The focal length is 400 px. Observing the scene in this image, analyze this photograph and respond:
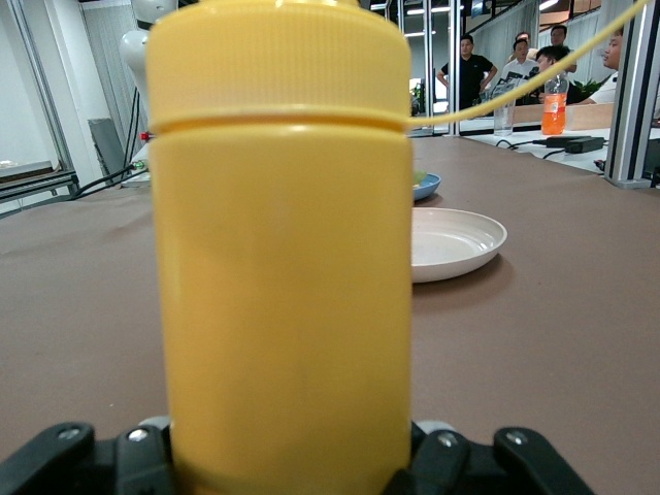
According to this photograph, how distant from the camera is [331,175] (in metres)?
0.071

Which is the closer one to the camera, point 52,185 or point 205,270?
point 205,270

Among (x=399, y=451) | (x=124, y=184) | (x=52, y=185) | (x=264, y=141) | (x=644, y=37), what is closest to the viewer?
(x=264, y=141)

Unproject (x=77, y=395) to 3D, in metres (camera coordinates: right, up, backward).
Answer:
(-0.159, -0.092, -0.247)

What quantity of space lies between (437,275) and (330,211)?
0.279 m

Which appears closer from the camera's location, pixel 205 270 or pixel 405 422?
pixel 205 270

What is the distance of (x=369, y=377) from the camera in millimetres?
81

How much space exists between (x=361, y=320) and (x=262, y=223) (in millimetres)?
27

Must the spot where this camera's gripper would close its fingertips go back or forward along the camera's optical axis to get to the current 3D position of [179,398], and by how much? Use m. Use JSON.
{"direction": "back", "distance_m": 0.078}

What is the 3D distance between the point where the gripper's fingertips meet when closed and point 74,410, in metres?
0.162

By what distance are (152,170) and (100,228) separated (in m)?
0.694

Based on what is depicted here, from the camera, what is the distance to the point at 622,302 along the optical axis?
0.952 ft

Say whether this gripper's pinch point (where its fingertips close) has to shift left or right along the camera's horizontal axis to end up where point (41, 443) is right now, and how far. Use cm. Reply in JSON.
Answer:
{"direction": "left", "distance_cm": 5.8}

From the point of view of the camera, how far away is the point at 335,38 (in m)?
0.070

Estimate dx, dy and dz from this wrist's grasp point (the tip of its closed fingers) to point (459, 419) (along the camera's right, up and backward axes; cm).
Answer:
(7.5, -2.6, -3.6)

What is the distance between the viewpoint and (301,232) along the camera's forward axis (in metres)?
0.071

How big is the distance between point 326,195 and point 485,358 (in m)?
0.212

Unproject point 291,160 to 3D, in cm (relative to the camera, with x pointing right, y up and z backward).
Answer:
(-0.7, 1.5, -6.9)

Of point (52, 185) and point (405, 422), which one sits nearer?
point (405, 422)

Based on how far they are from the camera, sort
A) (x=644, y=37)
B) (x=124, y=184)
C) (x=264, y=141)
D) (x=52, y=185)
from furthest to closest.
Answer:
(x=52, y=185), (x=124, y=184), (x=644, y=37), (x=264, y=141)

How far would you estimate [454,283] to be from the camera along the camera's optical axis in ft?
1.143

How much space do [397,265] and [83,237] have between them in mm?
679

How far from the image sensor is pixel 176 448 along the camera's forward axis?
9.4cm

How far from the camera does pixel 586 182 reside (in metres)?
0.677

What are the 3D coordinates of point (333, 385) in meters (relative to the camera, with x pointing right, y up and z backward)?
(0.000, -0.026, -0.077)

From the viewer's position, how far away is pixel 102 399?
242mm

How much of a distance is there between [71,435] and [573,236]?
471 mm
